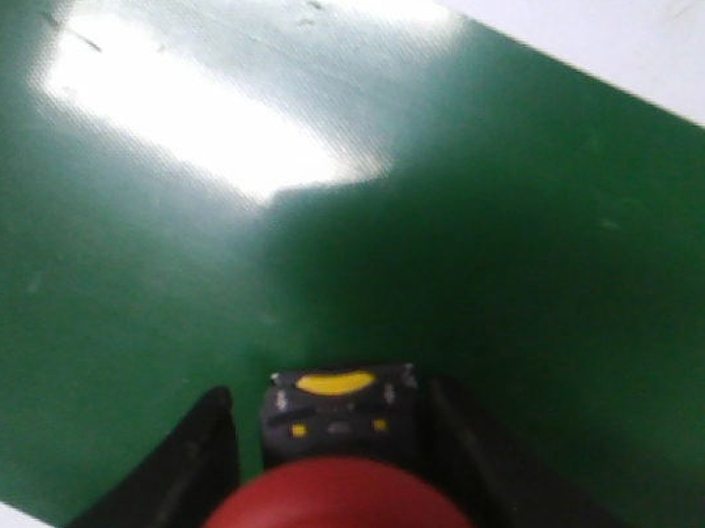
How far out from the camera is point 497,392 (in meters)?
0.150

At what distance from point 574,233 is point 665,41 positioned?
0.104 m

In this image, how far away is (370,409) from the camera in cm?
10.1

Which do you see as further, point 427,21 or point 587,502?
point 427,21

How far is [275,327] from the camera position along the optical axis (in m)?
0.149

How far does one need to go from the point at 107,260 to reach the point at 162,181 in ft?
0.074

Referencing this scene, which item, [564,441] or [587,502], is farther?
[564,441]

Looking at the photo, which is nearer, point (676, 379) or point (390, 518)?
point (390, 518)

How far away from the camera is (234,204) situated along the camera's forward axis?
0.147 m

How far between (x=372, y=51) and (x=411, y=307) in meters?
0.058

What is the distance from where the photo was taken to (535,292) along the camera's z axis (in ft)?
0.487

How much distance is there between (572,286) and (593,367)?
1.9 centimetres

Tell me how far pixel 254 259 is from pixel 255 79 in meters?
0.041

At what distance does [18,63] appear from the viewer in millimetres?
144

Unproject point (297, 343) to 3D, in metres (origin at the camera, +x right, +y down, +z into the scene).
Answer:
(-0.013, 0.018, 0.150)

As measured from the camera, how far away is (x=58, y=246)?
14.7 cm

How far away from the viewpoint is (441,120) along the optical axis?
0.145 m

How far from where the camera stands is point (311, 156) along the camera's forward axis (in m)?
0.146

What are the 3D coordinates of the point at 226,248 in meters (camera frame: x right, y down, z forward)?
(-0.029, -0.003, 0.148)

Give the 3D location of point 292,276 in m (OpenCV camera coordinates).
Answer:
(-0.014, 0.003, 0.148)

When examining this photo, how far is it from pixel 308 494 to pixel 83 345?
95 millimetres
